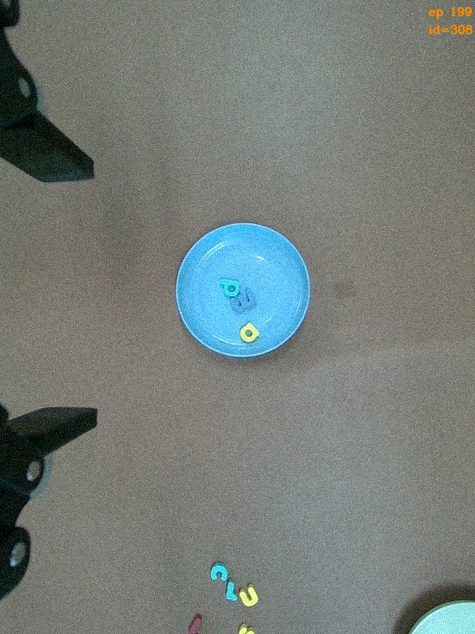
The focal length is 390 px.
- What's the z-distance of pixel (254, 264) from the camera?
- roughly 23.0 in
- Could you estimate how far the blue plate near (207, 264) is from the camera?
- roughly 23.3 in
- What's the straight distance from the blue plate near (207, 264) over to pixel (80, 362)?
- roughly 10.0 in
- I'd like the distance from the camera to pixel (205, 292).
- roughly 23.2 in
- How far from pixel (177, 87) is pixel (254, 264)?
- roughly 12.6 in
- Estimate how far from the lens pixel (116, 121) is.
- roughly 24.6 in
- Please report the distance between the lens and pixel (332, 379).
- roughly 22.4 in
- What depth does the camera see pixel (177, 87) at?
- roughly 24.4 in
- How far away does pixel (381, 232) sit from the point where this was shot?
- roughly 22.6 in
